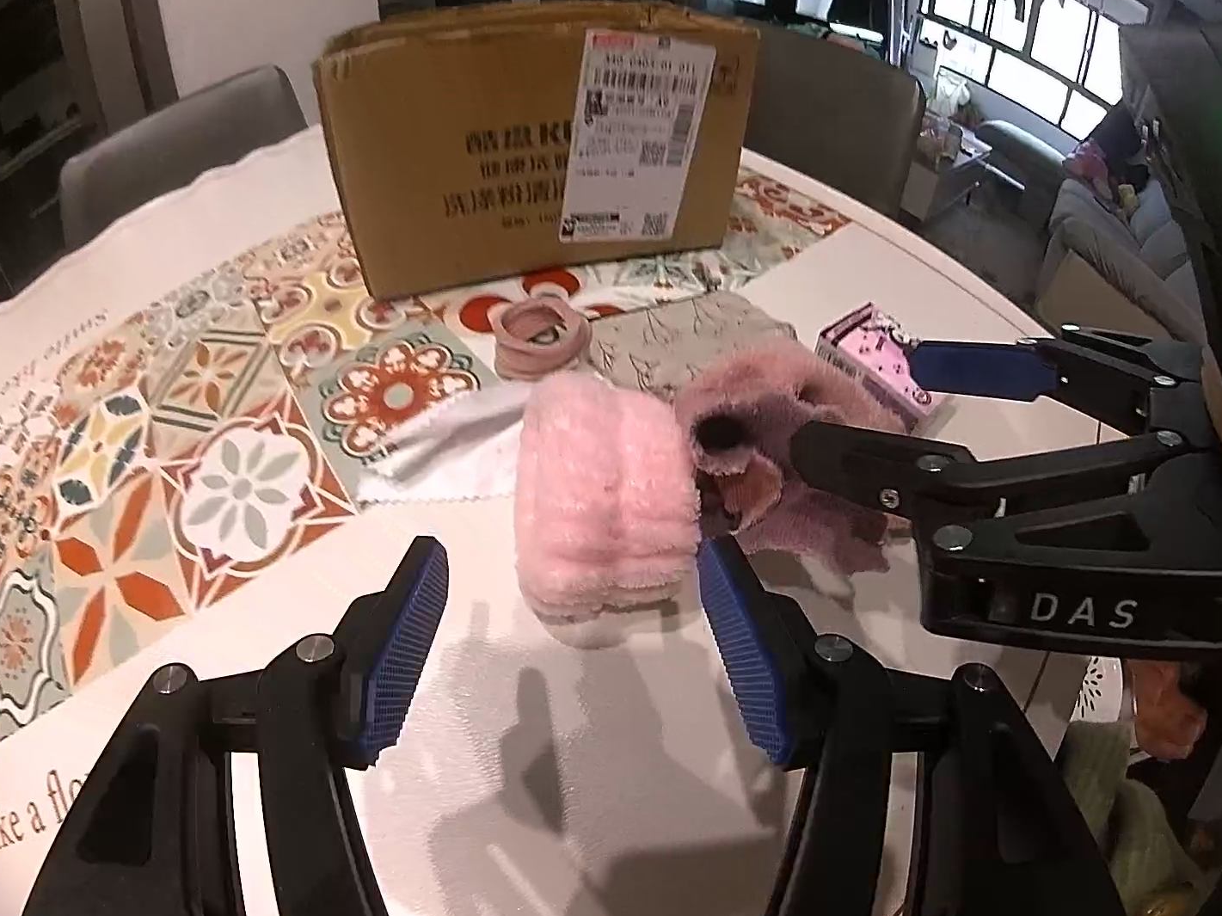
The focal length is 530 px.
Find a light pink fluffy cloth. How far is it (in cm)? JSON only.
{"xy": [605, 504], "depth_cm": 14.8}
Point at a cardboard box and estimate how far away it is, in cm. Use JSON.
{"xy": [452, 116], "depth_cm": 22.1}
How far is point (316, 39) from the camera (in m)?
1.019
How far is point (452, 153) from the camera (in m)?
0.236
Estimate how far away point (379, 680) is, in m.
0.072
